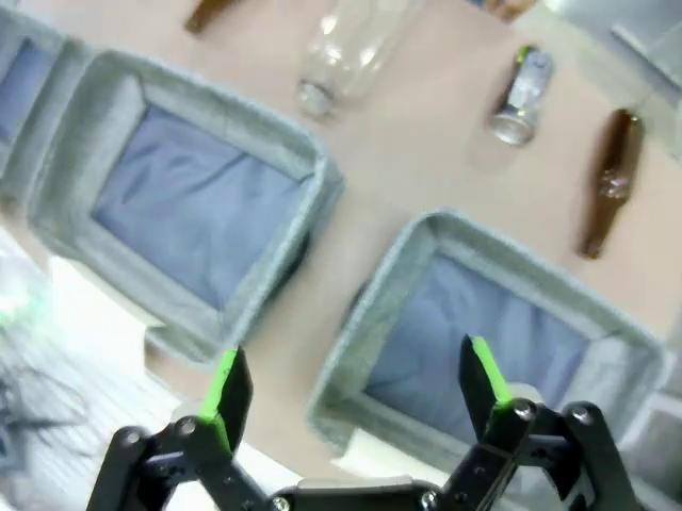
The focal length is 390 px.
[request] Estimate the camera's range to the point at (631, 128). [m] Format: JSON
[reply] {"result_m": 0.354}
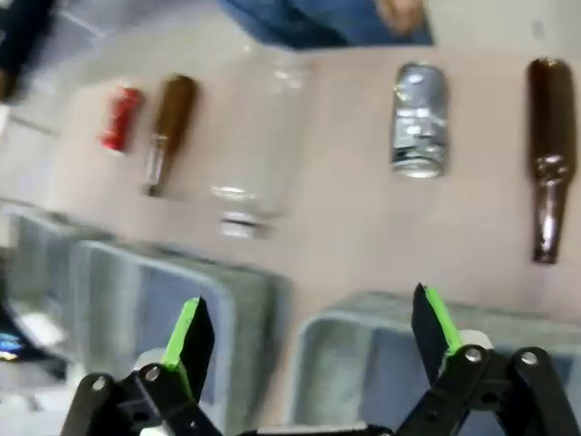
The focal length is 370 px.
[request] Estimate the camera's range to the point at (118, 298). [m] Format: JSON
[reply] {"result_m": 0.509}
